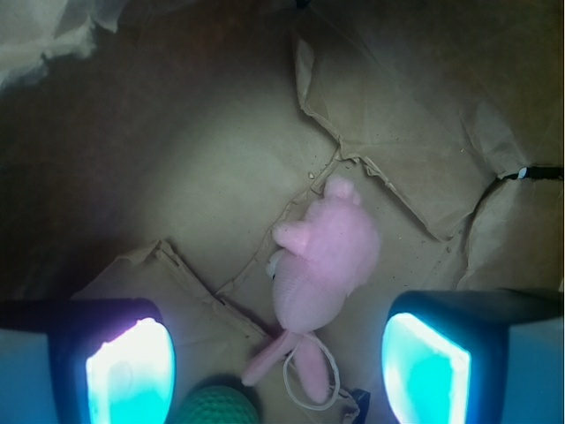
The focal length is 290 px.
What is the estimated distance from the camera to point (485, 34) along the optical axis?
123 mm

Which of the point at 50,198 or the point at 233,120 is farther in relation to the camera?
the point at 233,120

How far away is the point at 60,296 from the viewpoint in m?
0.129

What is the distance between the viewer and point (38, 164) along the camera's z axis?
97 mm

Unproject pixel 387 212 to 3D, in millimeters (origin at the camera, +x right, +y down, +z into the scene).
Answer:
(69, -2, 168)

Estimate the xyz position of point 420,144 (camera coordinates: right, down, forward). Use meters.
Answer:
(0.089, -0.042, 0.168)

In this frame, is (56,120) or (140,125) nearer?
(56,120)

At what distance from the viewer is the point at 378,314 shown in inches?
6.52

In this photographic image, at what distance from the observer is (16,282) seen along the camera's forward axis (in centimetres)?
11.2

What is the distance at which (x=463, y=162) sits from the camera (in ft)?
0.562

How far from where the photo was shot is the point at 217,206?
0.149 metres

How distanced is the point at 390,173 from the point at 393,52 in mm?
66

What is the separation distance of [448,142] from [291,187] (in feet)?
0.335

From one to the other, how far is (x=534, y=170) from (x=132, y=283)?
0.706ft

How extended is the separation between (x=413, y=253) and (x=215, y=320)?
11.9 cm

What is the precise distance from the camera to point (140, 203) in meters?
0.140

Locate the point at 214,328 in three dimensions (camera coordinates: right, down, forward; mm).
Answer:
(-27, 56, 144)

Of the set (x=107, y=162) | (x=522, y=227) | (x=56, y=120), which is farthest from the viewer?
(x=522, y=227)

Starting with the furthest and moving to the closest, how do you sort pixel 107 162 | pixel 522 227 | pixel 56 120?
pixel 522 227 → pixel 107 162 → pixel 56 120

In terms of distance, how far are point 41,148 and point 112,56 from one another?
42 mm

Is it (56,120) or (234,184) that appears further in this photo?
(234,184)

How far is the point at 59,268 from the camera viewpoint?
12.8 centimetres
